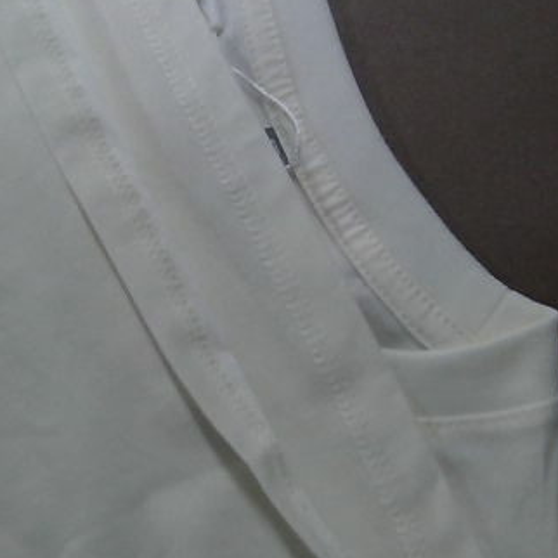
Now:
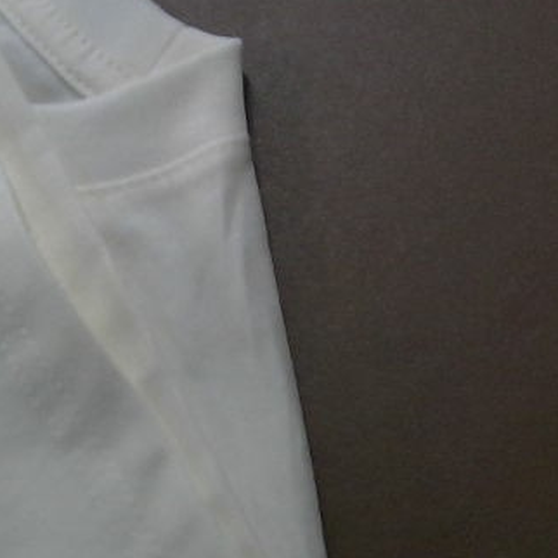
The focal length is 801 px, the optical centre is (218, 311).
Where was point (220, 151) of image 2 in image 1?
[542, 412]
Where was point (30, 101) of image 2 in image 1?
[381, 345]
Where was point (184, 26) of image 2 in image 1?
[508, 291]
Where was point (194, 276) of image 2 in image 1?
[514, 504]
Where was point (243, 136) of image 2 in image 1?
out of view
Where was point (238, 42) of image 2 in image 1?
[556, 314]
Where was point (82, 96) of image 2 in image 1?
[422, 346]
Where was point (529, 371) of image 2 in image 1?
out of view
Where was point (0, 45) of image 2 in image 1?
[355, 296]
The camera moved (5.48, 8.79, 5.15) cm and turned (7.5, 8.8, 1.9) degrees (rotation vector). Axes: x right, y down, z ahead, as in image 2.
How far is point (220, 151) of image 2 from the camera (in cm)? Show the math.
Match in image 1: (542, 412)
Lens distortion: small
Without the rotation = (542, 412) rotated by (-7.5, -8.8, -1.9) degrees = (417, 505)
Parallax in y = 505 − 151 = 354 px
Pixels from centre = 505 − 311 = 194 px
Depth = (focal length × move down − pixels from centre × move ahead) ÷ parallax = (801 × 8.79 − 194 × 5.15) ÷ 354 = (7040.79 − 999.1) ÷ 354 = 6041.69 ÷ 354 = 17.1 cm
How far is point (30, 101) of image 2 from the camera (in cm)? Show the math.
Match in image 1: (381, 345)
Lens distortion: small
Without the rotation = (381, 345) rotated by (-7.5, -8.8, -1.9) degrees = (260, 446)
Parallax in y = 446 − 101 = 345 px
Pixels from centre = 446 − 311 = 135 px
Depth = (focal length × move down − pixels from centre × move ahead) ÷ parallax = (801 × 8.79 − 135 × 5.15) ÷ 345 = (7040.79 − 695.25) ÷ 345 = 6345.54 ÷ 345 = 18.4 cm
